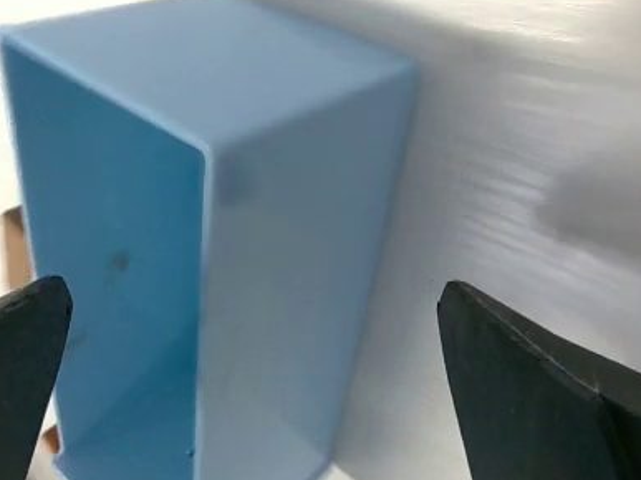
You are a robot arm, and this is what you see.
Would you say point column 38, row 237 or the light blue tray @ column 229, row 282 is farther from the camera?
point column 38, row 237

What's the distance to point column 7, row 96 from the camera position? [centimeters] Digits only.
15

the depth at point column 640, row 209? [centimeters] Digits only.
15

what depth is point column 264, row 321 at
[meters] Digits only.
0.15

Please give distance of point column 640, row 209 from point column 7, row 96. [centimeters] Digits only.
15

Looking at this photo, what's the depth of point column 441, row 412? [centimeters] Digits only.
21

